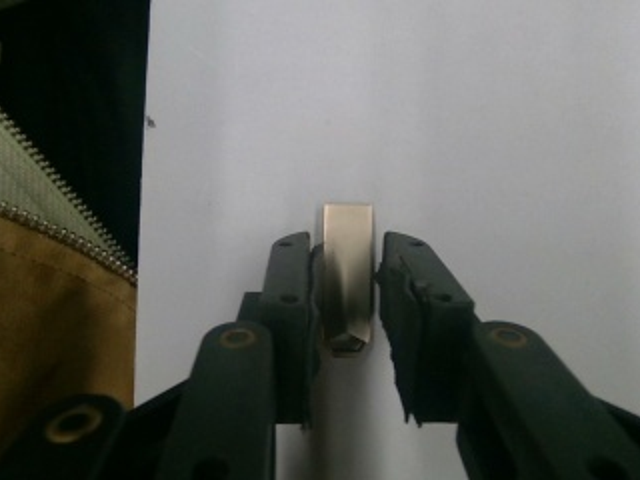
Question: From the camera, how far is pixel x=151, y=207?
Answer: Roughly 11.4 centimeters.

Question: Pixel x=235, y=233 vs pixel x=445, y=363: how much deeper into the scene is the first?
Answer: Around 4.2 centimeters deeper.

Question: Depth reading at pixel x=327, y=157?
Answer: 11.5 centimeters.

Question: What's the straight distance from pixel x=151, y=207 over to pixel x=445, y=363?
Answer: Roughly 8.3 centimeters in a straight line.

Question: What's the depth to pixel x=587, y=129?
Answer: 11.4 centimeters, roughly.

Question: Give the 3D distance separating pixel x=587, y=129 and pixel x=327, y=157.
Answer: Somewhere around 6.8 centimeters.

